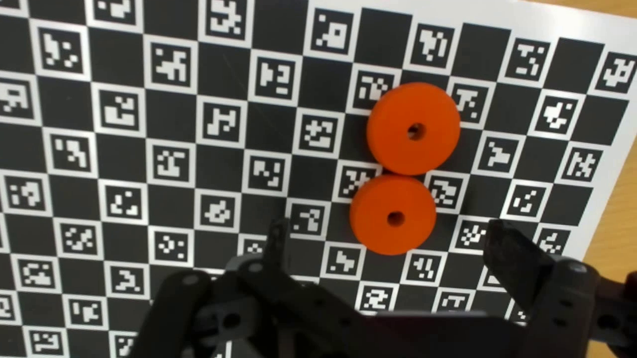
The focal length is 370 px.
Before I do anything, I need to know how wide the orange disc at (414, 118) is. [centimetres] 3.7 cm
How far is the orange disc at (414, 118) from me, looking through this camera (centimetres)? 14.2 cm
